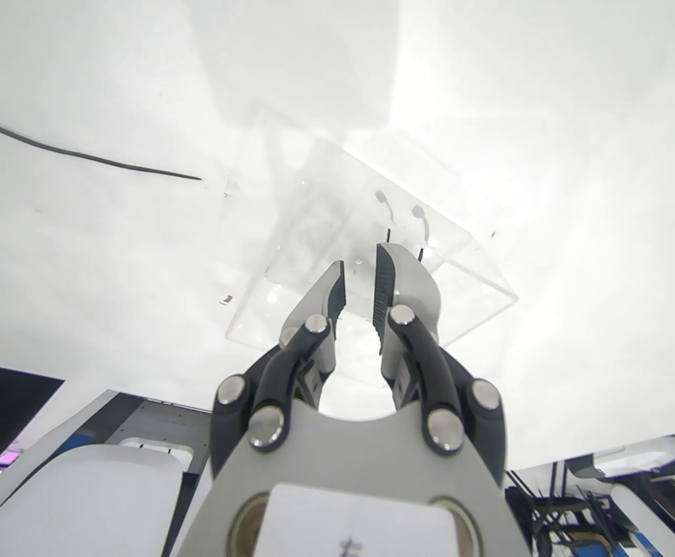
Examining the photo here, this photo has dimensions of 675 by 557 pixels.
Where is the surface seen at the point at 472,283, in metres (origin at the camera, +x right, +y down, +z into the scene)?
(0.072, 0.014, 0.147)

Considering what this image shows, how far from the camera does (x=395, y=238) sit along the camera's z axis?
128 millimetres

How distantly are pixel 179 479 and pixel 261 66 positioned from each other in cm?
46.0

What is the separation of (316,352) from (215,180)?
9.2cm

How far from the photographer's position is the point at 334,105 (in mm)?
91

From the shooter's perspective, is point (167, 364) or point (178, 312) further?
point (167, 364)

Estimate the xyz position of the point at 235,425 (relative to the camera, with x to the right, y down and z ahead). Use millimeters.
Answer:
(-32, 44, 62)

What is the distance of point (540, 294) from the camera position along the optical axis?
0.15 m

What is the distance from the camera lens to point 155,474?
28.7 centimetres

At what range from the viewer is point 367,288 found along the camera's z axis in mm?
151

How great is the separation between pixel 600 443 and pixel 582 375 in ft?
0.70

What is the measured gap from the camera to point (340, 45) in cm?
8.1

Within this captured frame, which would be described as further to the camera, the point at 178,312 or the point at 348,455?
the point at 178,312

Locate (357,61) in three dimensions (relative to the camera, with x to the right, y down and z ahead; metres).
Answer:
(0.000, -0.070, 0.083)

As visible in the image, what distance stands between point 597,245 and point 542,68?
0.10 m

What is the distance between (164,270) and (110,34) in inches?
4.39

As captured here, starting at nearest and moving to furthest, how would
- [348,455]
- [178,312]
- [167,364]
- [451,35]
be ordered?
1. [348,455]
2. [451,35]
3. [178,312]
4. [167,364]

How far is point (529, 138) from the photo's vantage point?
0.318 feet

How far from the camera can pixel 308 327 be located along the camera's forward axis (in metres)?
0.08

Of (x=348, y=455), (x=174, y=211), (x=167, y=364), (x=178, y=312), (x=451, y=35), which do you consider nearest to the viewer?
(x=348, y=455)

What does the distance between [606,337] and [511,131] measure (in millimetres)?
185

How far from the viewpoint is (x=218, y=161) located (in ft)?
0.34
